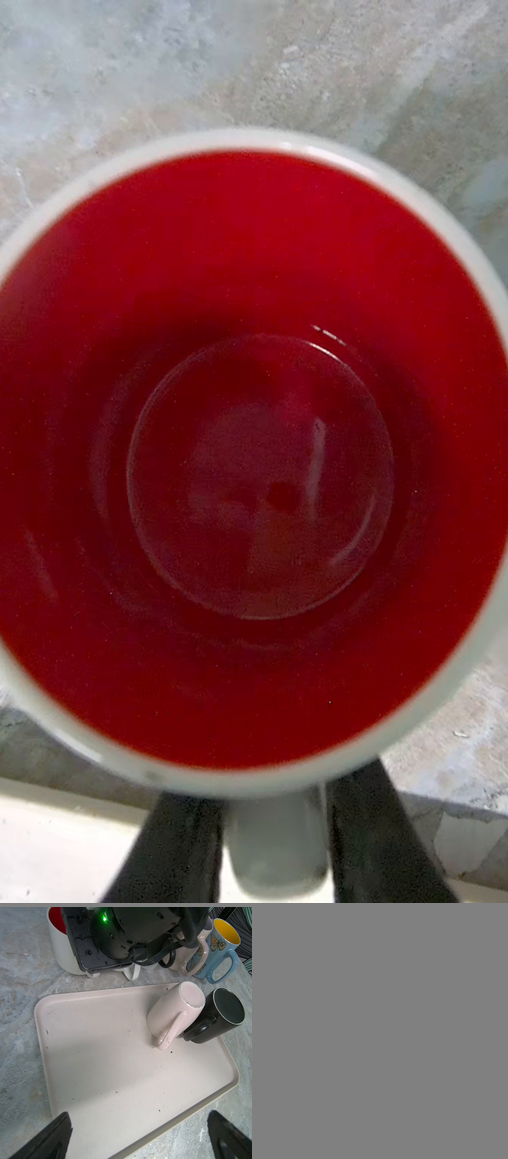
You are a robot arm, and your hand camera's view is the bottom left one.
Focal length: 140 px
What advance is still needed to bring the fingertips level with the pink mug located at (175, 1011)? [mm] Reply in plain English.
The forward offset of the pink mug located at (175, 1011) from the gripper's fingertips along the approach axis is 165mm.
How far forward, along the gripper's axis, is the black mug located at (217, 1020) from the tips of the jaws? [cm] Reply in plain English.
Moving straight along its axis, the tool tip reaches the level of the black mug located at (217, 1020) after 18.0cm.
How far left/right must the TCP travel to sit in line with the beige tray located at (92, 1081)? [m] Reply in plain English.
Measured sideways from the fingers, the position of the beige tray located at (92, 1081) is 0.073m left.
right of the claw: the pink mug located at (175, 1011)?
yes
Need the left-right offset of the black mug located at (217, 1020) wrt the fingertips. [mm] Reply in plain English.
The sideways correction needed to align the end effector with the black mug located at (217, 1020) is 147mm right.
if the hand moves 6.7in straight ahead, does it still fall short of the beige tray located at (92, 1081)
no
